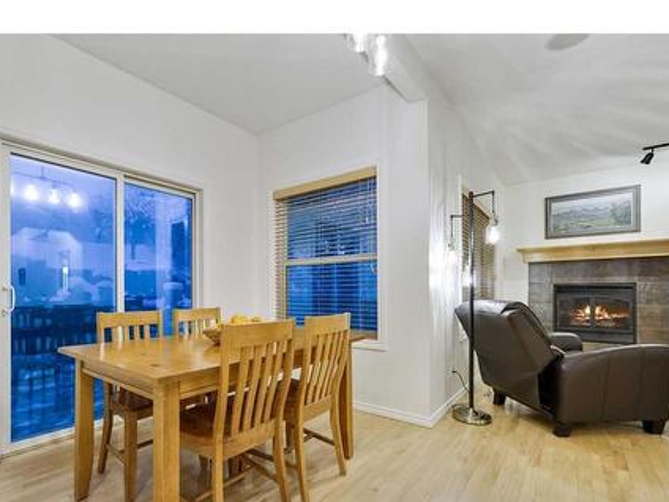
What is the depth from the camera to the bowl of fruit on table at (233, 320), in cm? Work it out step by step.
Opposite edges: (212, 342), (258, 316)
Physical size across the line of sight ≈ 27.7 cm
Apparent size = √((258 − 212)² + (342 − 316)²) = 53 px
Focal length ≈ 360 px
Distance = focal length × physical size ÷ apparent size = 360 × 27.7 ÷ 53 = 188.2 cm
